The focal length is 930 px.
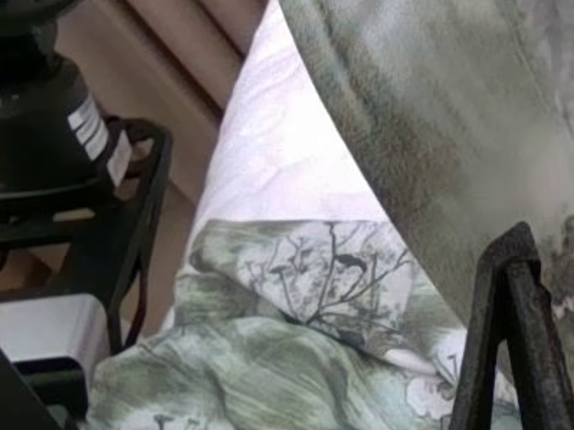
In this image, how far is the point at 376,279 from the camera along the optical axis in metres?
0.437

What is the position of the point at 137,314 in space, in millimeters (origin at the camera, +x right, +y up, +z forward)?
(-96, -68, 652)

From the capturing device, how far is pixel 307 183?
61.7cm

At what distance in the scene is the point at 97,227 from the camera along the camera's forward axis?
700 millimetres

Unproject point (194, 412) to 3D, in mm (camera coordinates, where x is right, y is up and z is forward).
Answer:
(-42, -95, 457)

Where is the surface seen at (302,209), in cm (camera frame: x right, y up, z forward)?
(1.2, 0.3, 59.7)

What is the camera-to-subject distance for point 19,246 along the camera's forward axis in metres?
0.708

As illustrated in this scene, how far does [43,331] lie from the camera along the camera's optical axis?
1.983ft

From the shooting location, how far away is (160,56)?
5.747ft

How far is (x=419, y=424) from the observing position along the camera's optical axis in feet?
1.257

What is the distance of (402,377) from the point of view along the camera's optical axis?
15.72 inches

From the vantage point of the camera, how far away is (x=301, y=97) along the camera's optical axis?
719 mm
